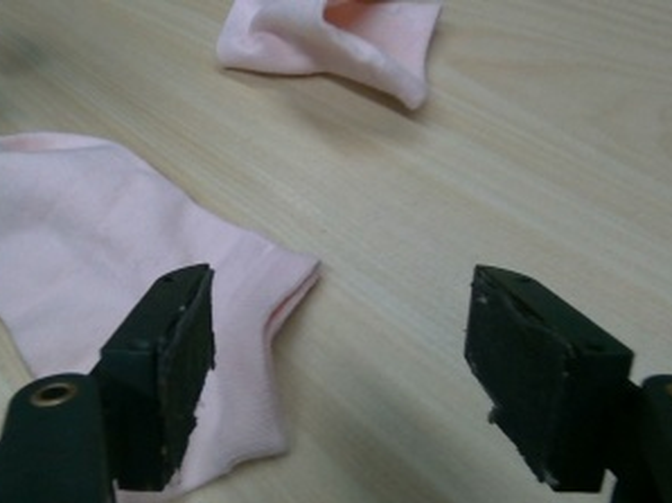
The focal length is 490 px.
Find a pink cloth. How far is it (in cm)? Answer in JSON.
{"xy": [68, 224], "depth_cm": 17.3}
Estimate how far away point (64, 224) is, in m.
0.17
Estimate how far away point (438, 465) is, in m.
0.13
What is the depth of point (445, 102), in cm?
18.7
